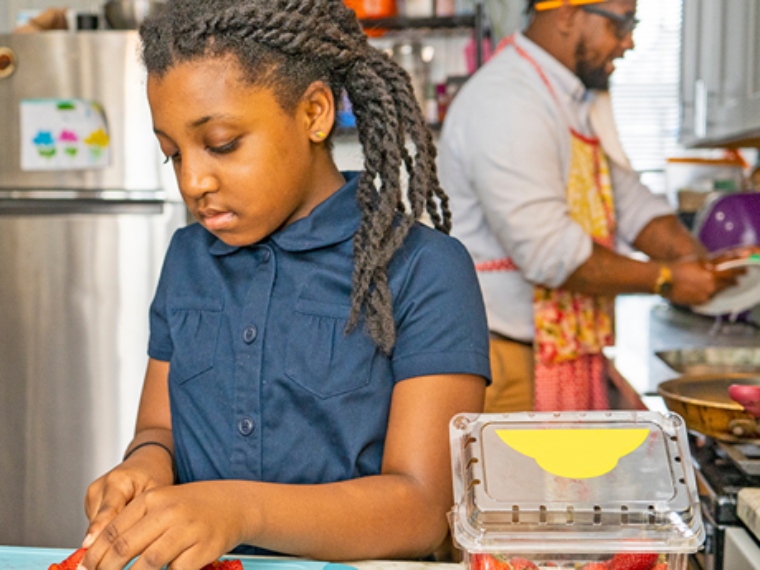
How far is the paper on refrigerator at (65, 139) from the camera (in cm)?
238.9
